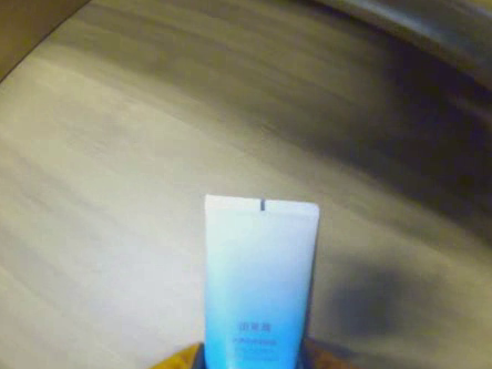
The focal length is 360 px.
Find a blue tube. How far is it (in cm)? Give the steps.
Position in the image: (257, 324)
Edge pixels: (205, 331), (303, 336)
Apparent size = √((303 - 205)² + (336 - 331)²) = 98 px
Physical size ≈ 3.4 cm
Distance = focal length × physical size / apparent size = 360 × 3.4 / 98 = 12.5 cm
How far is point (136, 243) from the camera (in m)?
0.154
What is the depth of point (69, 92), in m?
0.174
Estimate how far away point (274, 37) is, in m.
0.187
